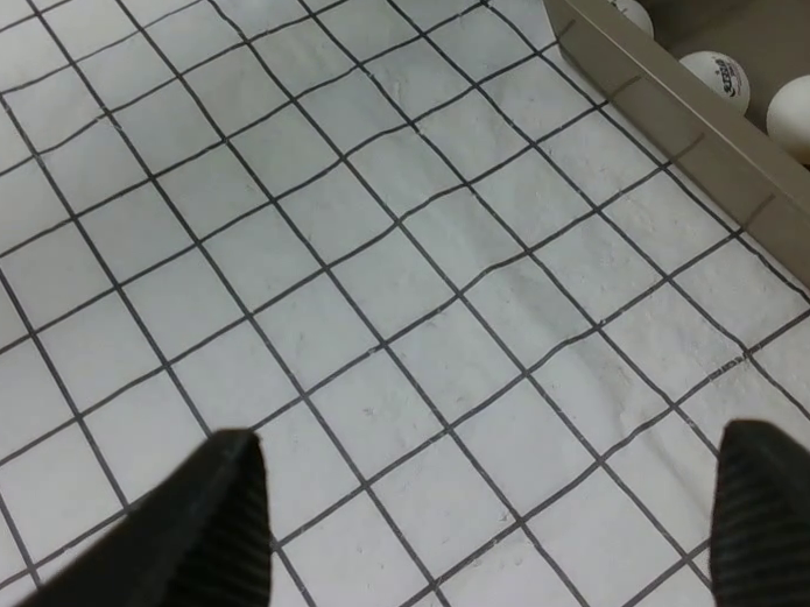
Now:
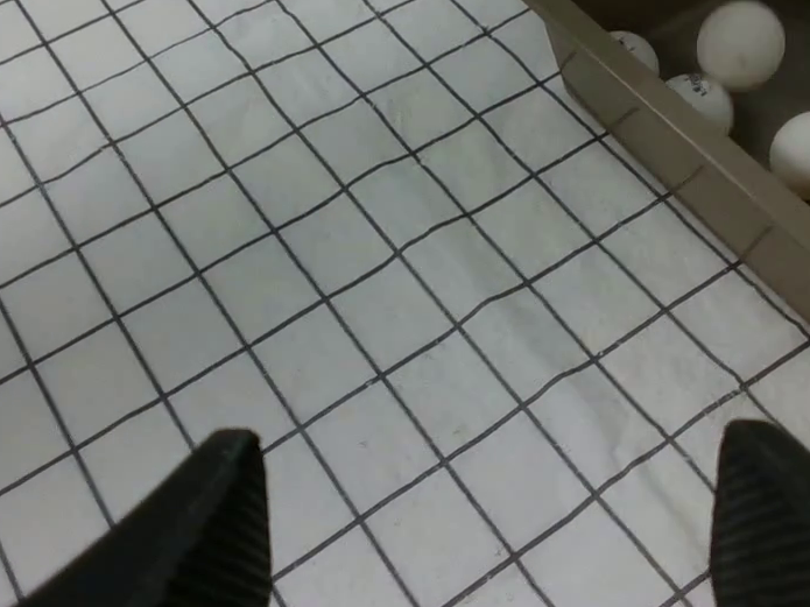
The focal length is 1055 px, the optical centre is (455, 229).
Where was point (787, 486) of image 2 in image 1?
on the gripper
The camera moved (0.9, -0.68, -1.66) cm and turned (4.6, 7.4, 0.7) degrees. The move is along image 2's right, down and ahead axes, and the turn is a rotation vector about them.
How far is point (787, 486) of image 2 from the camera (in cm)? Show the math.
Match in image 1: it moves with the camera, so can't triangulate
Depth by eye ≈ 9.8 cm
